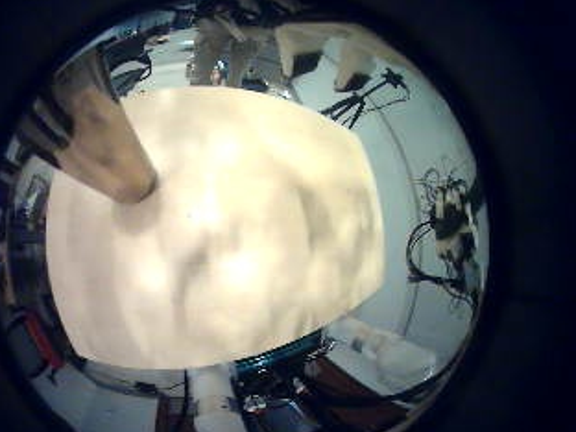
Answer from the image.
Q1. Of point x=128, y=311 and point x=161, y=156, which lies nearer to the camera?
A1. Point x=128, y=311

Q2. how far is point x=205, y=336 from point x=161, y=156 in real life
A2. 391 mm

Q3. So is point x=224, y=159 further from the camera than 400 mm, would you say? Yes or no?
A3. No

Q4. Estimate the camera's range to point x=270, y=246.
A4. 294 mm

